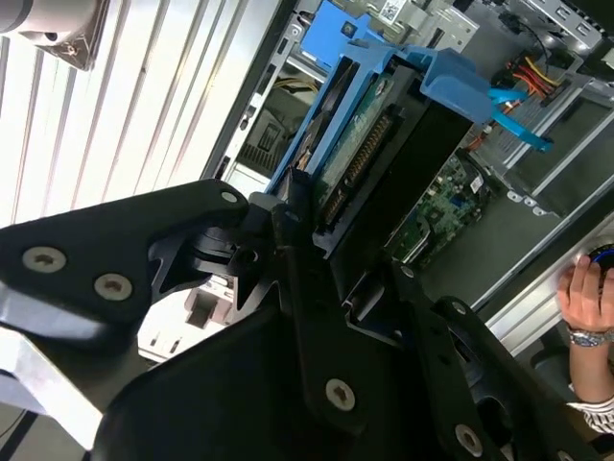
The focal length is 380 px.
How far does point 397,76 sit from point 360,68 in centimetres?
4.0

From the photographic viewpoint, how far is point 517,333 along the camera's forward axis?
693 mm

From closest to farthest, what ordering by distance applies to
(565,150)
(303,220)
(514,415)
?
(514,415) → (303,220) → (565,150)

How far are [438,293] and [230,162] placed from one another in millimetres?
346

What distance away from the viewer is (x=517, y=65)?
1.074 ft

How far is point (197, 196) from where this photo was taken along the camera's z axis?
10.3cm

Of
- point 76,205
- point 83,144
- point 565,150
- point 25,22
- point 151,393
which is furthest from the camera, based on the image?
point 76,205

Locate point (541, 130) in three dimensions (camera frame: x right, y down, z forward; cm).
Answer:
(22.0, -9.2, 35.1)

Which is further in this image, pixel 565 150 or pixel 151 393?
pixel 565 150

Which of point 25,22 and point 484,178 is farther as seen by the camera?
point 484,178

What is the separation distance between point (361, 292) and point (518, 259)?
351 mm

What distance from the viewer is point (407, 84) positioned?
0.357 feet

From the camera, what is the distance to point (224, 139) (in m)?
0.34

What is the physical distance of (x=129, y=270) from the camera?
0.07 meters

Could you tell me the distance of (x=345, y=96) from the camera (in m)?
0.15

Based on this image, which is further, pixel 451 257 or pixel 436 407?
pixel 451 257

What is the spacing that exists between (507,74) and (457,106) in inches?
16.16

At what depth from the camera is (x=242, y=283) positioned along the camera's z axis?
0.11 m

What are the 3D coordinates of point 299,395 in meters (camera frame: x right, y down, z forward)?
(-0.001, 0.028, 0.064)

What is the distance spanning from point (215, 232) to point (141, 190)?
0.51 m

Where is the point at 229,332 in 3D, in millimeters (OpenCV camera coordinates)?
(-15, 20, 74)

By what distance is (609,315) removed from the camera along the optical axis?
56.8 centimetres

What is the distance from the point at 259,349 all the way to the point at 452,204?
0.51 meters
